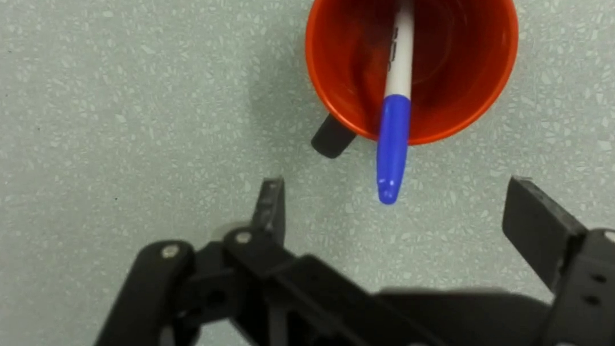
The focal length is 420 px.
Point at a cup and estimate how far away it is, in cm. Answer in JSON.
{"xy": [466, 22], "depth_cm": 22.6}
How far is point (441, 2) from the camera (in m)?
0.241
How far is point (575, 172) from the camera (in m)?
0.262
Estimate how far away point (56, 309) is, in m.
0.375
